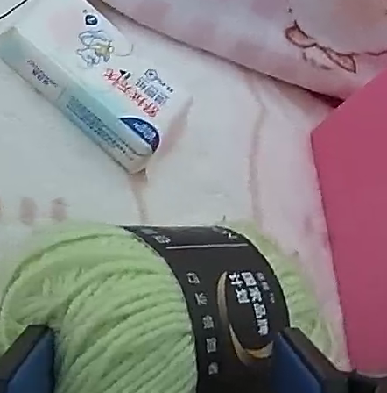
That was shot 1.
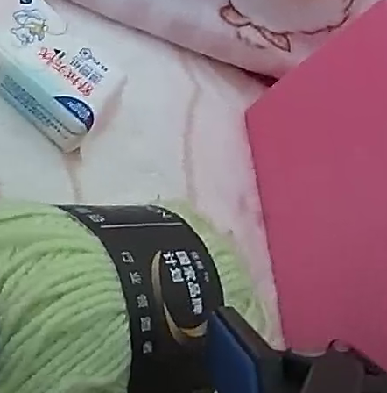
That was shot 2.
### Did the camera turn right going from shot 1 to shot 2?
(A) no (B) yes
B

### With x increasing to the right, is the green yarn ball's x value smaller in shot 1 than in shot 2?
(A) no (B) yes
A

